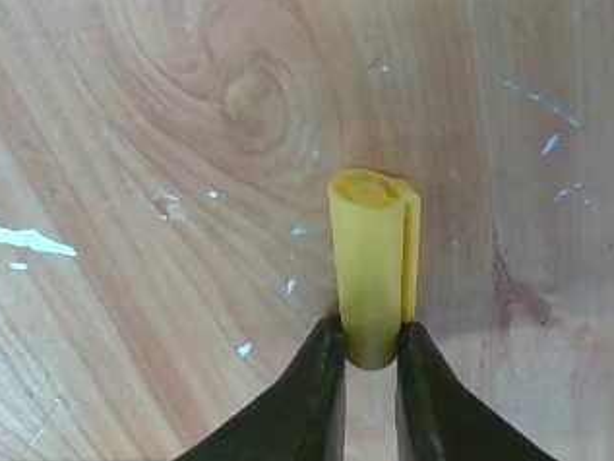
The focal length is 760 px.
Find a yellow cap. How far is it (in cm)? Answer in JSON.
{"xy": [376, 210], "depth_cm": 11.9}
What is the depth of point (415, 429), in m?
0.094
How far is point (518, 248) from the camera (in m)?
0.136
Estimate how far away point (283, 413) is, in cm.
9.6
